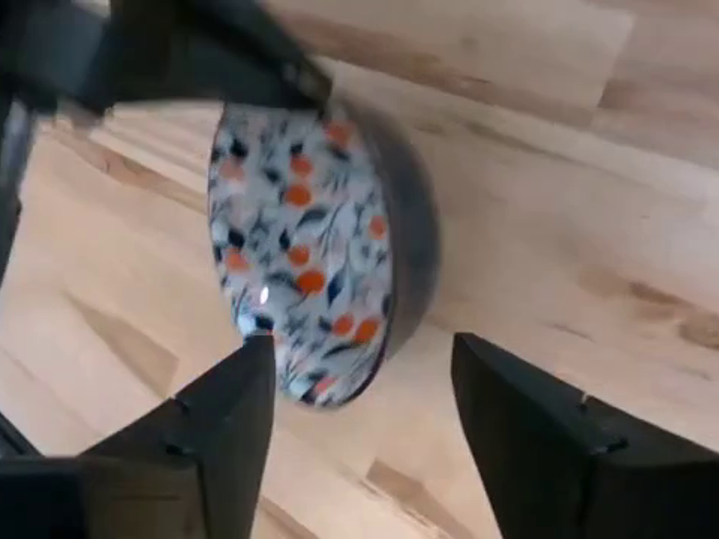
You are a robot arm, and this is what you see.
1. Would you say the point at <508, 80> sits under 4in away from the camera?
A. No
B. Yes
A
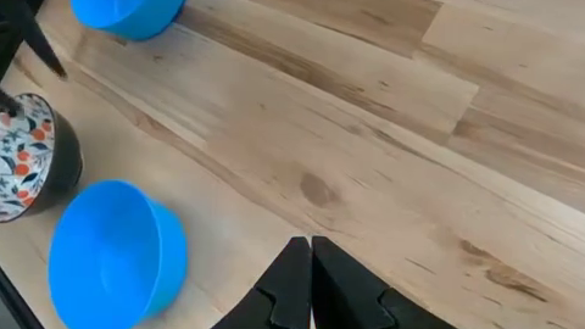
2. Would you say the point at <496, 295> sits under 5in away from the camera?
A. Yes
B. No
B
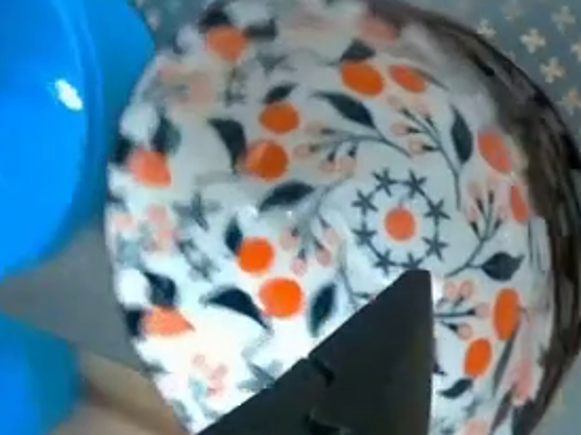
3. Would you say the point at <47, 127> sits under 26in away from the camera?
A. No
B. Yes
B
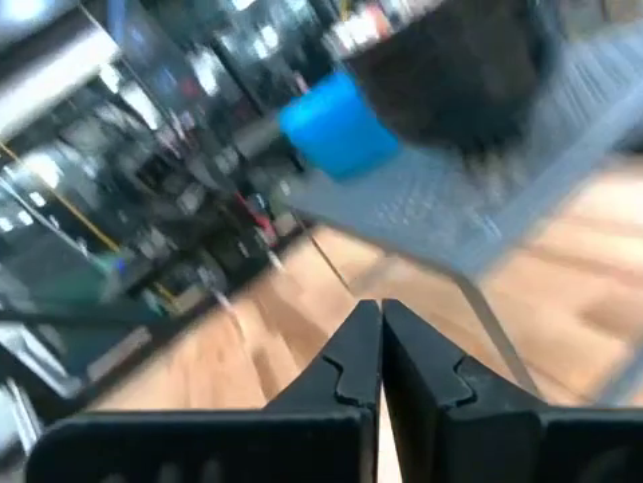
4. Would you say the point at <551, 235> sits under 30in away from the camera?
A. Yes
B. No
A
